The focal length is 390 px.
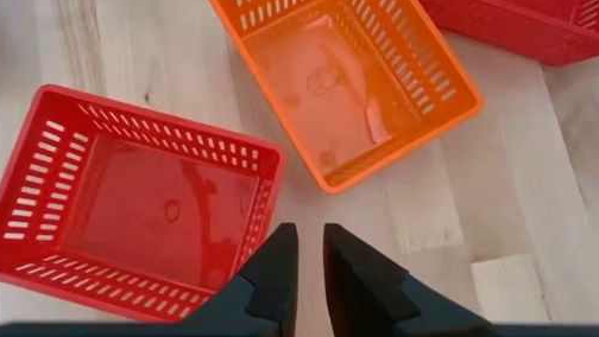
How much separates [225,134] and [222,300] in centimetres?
16.6

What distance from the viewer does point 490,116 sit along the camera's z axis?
29.5 cm

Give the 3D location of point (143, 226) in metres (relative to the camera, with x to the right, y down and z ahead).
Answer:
(-0.108, 0.040, 0.258)

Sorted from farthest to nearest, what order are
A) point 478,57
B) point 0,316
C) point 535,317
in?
point 478,57 → point 535,317 → point 0,316

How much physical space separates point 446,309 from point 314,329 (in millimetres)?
214

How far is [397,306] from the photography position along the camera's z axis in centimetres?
6.2

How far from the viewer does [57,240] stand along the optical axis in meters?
0.248

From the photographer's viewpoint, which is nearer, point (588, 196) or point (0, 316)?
point (0, 316)

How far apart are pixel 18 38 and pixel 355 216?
0.285 meters

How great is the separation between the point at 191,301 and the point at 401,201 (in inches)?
6.20

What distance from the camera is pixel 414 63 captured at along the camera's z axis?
26.5cm

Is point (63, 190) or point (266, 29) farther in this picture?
point (266, 29)

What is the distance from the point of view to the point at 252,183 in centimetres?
26.8

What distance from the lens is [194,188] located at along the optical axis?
10.43 inches

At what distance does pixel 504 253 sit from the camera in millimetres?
277

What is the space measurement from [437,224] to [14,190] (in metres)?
0.273

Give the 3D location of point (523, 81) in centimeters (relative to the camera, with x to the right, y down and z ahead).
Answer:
(17.1, -6.7, 30.2)

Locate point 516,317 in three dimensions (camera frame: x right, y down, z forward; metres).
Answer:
(0.149, 0.103, 0.270)

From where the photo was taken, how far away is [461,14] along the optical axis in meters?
0.273

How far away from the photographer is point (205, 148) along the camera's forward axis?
247 millimetres

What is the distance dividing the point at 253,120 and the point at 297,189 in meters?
0.060

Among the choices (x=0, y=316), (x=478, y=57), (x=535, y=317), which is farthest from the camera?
(x=478, y=57)
